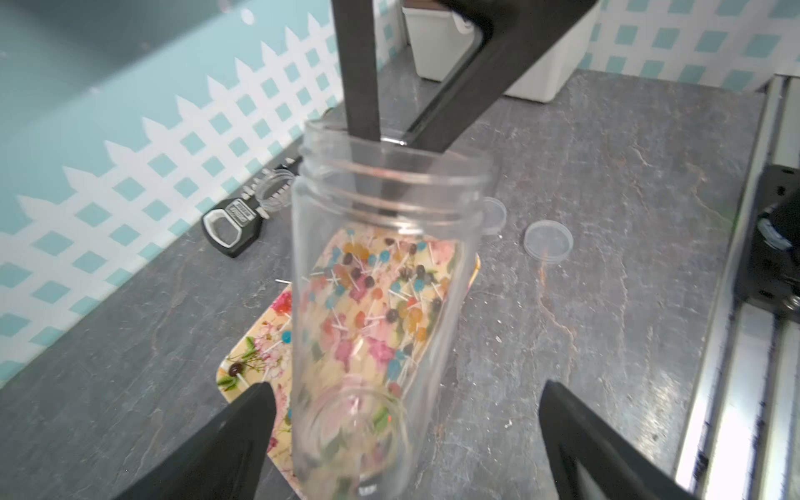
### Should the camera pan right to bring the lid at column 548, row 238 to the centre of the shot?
yes

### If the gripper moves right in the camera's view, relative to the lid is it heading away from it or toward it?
toward it

